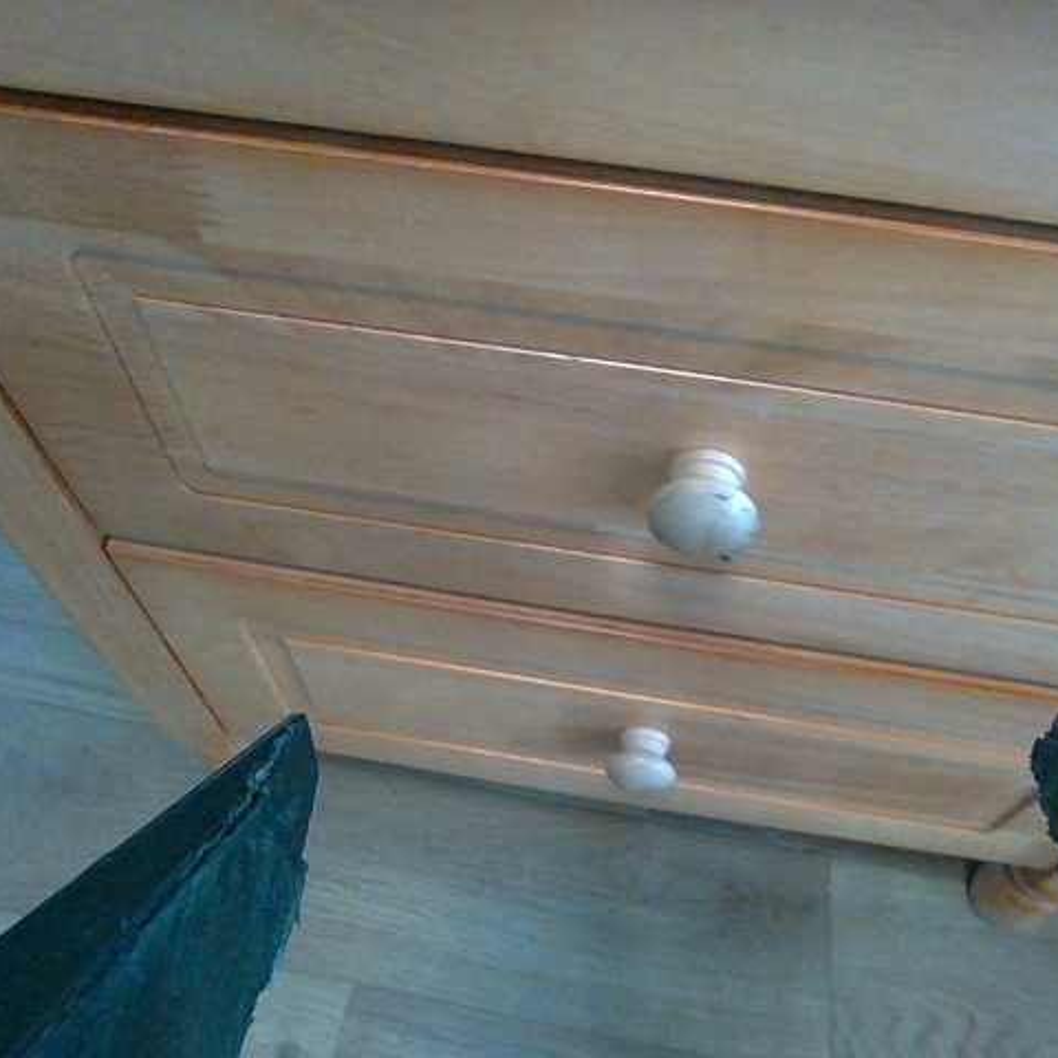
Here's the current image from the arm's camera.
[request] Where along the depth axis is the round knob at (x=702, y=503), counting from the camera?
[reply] 19.5 centimetres
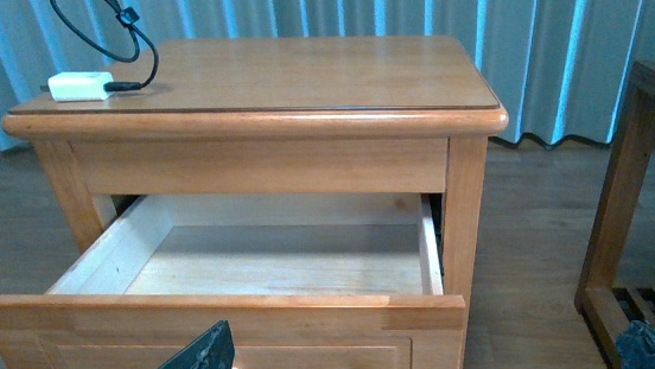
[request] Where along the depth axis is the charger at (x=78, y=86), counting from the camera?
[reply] 45.9 centimetres
